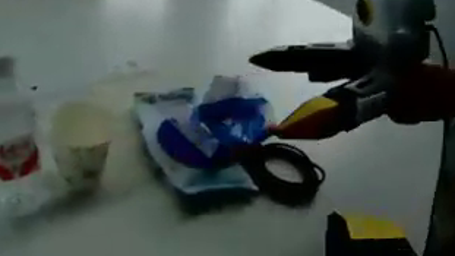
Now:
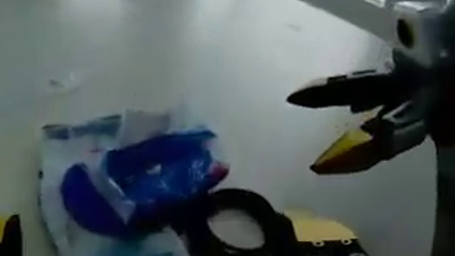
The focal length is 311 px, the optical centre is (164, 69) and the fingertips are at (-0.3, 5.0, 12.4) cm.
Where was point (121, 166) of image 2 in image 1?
[206, 117]
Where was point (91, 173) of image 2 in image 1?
[180, 125]
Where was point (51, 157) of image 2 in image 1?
[146, 114]
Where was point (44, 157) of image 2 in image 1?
[140, 114]
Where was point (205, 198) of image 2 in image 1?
[260, 147]
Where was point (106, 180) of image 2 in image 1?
[197, 126]
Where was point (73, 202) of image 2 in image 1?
[167, 145]
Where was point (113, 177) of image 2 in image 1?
[203, 123]
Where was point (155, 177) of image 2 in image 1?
[228, 127]
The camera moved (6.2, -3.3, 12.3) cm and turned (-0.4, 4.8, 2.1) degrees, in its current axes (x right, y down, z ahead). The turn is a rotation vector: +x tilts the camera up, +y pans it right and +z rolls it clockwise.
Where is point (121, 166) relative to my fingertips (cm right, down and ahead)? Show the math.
Match in image 1: (206, 117)
Lens distortion: small
Without the rotation = (206, 117) rotated by (0.4, -4.8, -2.1) degrees = (181, 113)
Parallax in x = 181 - 121 = 60 px
Pixels from centre = 181 - 164 = 17 px
Depth = (focal length * move right - pixels from centre * move ahead) / parallax = (311 * 6.2 - 17 * 12.3) / 60 = (1928.2 - 209.1) / 60 = 1719.1 / 60 = 28.7 cm
Right of the camera ≈ -4.1 cm
Down from the camera ≈ 9.4 cm
From the fingertips = (right, down, depth) - fingertips = (-4.1, 9.4, 28.7) - (-0.3, 5.0, 12.4) = (-3.8, 4.4, 16.3) cm
Would closing now pinch that exact spot? no
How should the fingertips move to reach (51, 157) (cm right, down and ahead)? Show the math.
Match in image 1: (146, 114)
Lens distortion: too large to triangulate
Depth ≈ 31.9 cm
Right of the camera ≈ -12.5 cm
Down from the camera ≈ 9.7 cm
From the fingertips = (right, down, depth) - fingertips = (-12.5, 9.7, 31.9) - (-0.3, 5.0, 12.4) = (-12.2, 4.7, 19.5) cm
Would closing now pinch that exact spot? no
